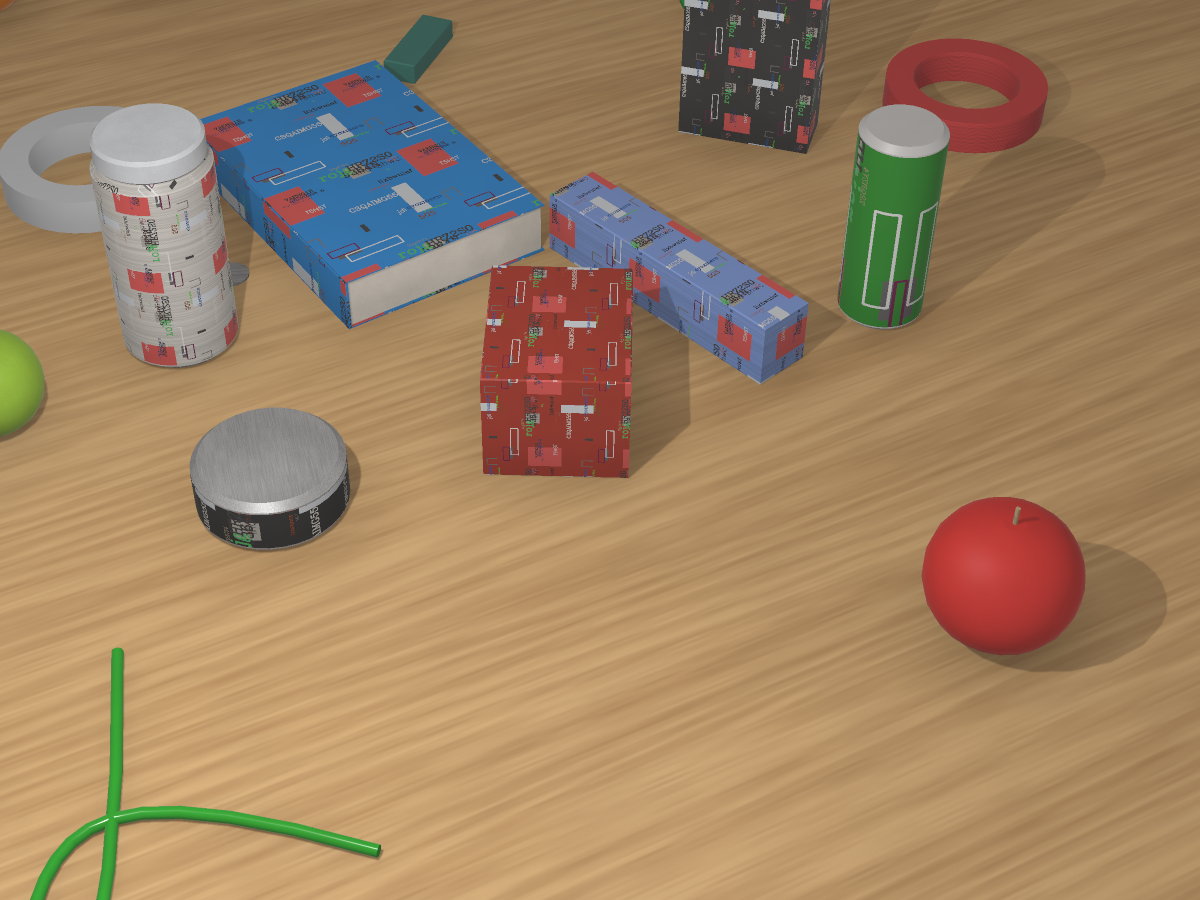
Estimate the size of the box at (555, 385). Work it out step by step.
Actual size ≈ 12.3 cm
Opposite edges: (553, 475), (558, 267)
Apparent size = sqrt((558 - 553)^2 + (475 - 267)^2) = 208 px
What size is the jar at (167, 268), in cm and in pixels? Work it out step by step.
Actual size ≈ 15.6 cm
Opposite edges: (142, 104), (182, 367)
Apparent size = sqrt((182 - 142)^2 + (367 - 104)^2) = 266 px
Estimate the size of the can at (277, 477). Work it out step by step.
Actual size ≈ 8.3 cm
Opposite edges: (192, 487), (347, 469)
Apparent size = sqrt((347 - 192)^2 + (487 - 469)^2) = 156 px
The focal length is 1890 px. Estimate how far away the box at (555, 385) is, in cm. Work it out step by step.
Depth = focal length * actual size / apparent size = 1890 * 12.3 / 208 = 111.8 cm
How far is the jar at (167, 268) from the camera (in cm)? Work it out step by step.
Depth = focal length * actual size / apparent size = 1890 * 15.6 / 266 = 110.8 cm
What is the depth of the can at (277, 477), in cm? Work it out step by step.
Depth = focal length * actual size / apparent size = 1890 * 8.3 / 156 = 100.6 cm
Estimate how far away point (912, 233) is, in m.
1.12
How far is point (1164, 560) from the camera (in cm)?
102.9
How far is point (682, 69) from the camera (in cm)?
129.9
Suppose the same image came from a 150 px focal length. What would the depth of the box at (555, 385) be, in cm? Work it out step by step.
Depth = focal length * actual size / apparent size = 150 * 12.3 / 208 = 8.9 cm
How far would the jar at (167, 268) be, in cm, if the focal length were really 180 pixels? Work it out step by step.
Depth = focal length * actual size / apparent size = 180 * 15.6 / 266 = 10.6 cm
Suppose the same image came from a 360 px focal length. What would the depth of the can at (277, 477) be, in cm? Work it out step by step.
Depth = focal length * actual size / apparent size = 360 * 8.3 / 156 = 19.2 cm
